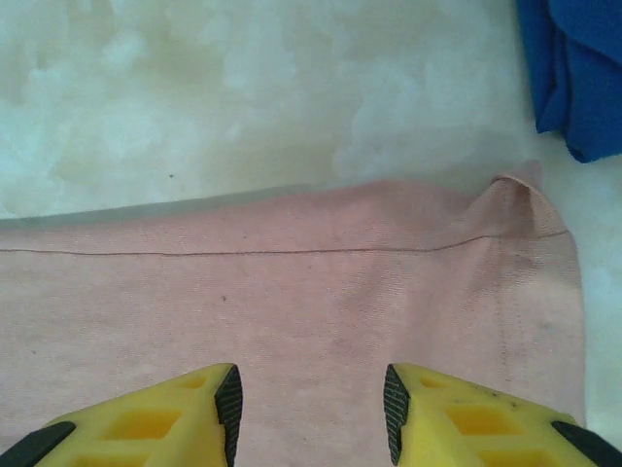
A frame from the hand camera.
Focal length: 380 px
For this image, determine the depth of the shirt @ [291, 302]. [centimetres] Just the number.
15
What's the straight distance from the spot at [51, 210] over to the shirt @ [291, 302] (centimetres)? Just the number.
11
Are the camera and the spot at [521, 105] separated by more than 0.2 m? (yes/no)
No.
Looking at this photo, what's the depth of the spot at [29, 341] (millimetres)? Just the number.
171
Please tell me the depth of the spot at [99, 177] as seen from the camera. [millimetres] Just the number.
157
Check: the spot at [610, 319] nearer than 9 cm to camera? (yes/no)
No.
